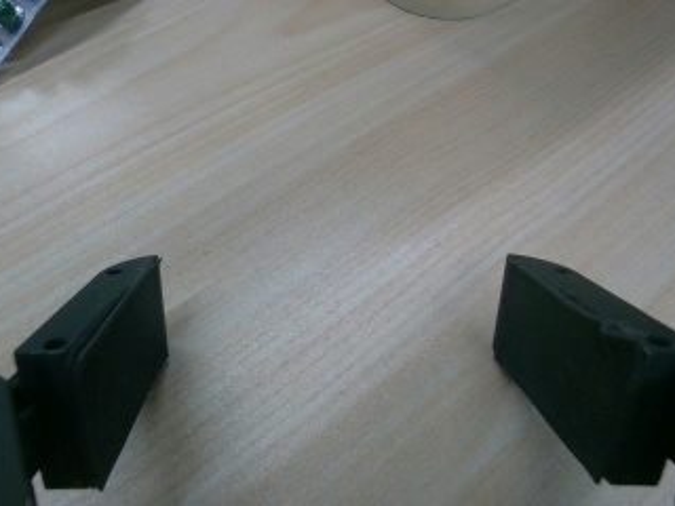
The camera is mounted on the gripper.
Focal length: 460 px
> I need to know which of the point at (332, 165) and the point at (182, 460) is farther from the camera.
point at (332, 165)
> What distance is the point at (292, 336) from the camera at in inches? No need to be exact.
4
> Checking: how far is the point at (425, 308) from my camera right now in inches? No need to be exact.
4
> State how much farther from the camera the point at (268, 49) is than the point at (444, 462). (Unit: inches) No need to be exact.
2
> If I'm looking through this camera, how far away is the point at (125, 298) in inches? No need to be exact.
3
